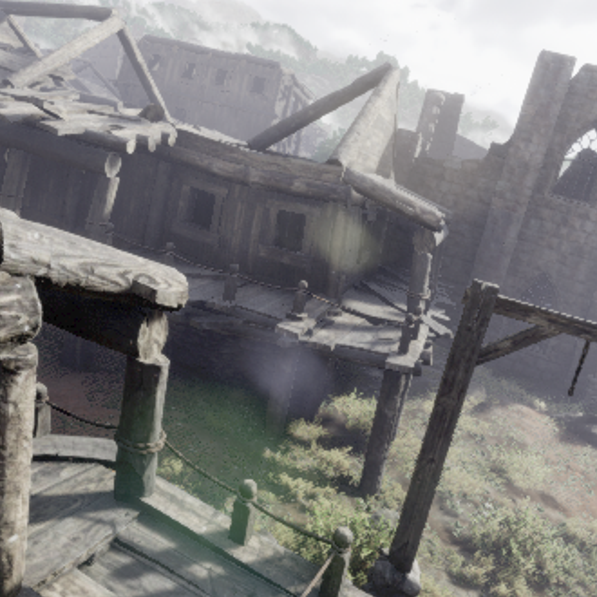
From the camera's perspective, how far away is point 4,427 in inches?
161

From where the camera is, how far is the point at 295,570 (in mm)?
6125

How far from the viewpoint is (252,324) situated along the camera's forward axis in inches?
464

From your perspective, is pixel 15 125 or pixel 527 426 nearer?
pixel 15 125

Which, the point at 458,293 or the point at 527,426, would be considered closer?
the point at 527,426

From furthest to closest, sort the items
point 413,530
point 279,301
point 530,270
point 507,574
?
1. point 530,270
2. point 279,301
3. point 507,574
4. point 413,530

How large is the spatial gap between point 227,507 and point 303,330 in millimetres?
3552

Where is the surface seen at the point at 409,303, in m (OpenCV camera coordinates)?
(2.58, 0.10, 13.23)

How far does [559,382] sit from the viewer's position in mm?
22634

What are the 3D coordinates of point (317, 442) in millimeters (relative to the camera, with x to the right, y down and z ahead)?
(448, 3196, 12886)

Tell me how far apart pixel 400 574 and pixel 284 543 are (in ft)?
7.06

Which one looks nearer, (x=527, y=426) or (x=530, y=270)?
(x=527, y=426)

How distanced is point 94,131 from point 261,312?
523cm

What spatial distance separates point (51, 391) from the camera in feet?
39.0

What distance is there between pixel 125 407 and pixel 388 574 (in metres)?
3.61

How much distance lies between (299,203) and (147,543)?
9.04 metres

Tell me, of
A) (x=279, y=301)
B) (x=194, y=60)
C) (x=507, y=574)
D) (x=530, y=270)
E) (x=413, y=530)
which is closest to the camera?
(x=413, y=530)

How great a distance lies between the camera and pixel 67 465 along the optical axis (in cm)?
695

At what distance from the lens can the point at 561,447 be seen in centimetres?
1526

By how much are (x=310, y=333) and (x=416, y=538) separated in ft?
17.3

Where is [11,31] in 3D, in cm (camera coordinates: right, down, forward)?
(-1018, -952, 2102)

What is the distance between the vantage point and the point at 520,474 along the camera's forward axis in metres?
13.3

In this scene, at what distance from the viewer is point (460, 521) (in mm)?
11459
